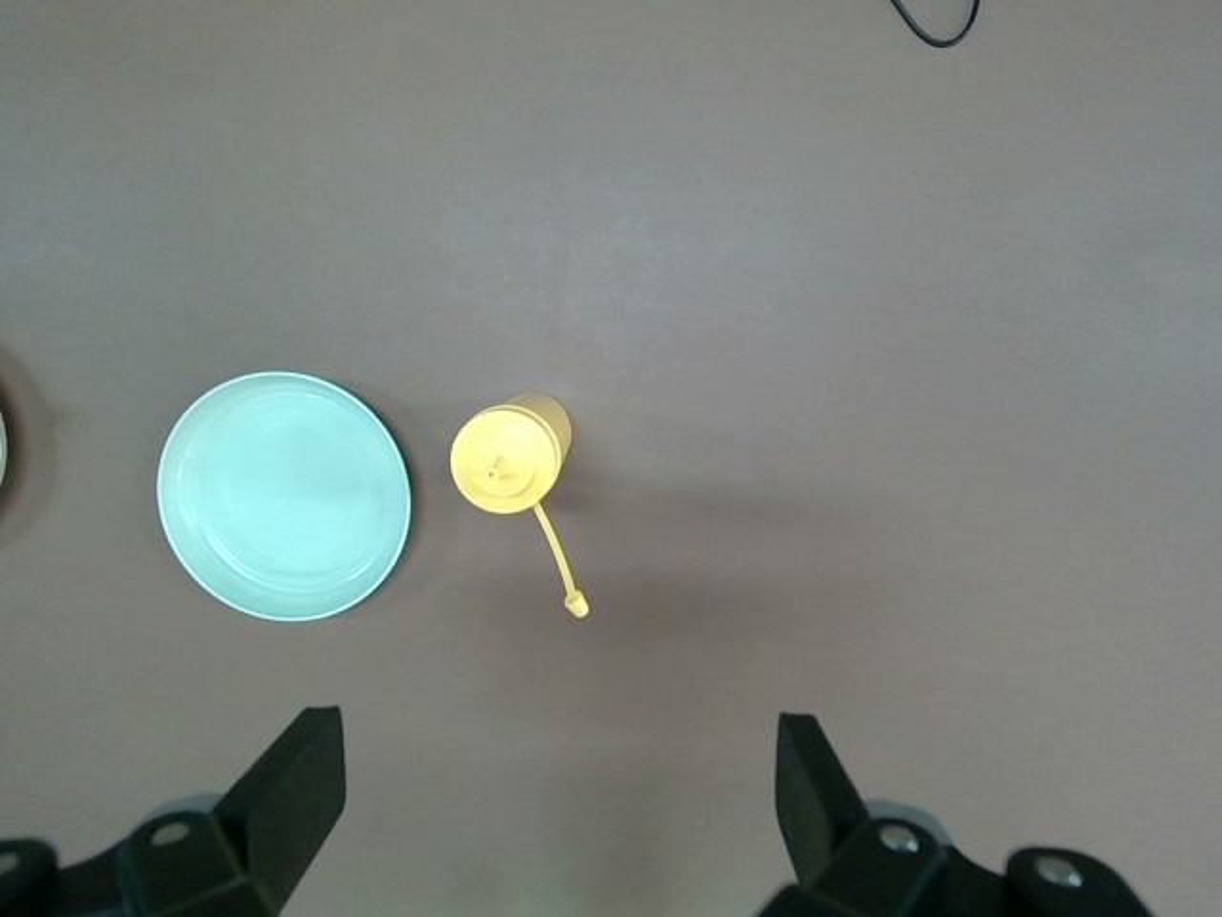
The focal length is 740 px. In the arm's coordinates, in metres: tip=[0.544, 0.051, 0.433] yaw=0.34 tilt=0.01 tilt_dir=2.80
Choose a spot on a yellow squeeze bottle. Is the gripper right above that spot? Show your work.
Yellow squeeze bottle: at (510, 457)
Going straight down, the gripper lands at: (599, 475)
Gap right in the picture: about -0.047 m
Gap up in the picture: about 0.033 m
Picture right, in the arm's axes = (cos(yaw), sin(yaw)) = (cos(0.34), sin(0.34)) = (0.943, 0.333)
Picture up, in the arm's axes = (-sin(yaw), cos(yaw)) = (-0.333, 0.943)
Move = gap right * picture right + gap up * picture up = -0.047 * (0.943, 0.333) + 0.033 * (-0.333, 0.943) = (-0.055, 0.015) m
Target = tip + move = (0.544, 0.051) + (-0.055, 0.015) = (0.489, 0.066) m
Distance to move = sqrt((-0.055)^2 + 0.015^2) = 0.057 m
Lined up (within 0.02 m)? 0.057 >= 0.02, so no
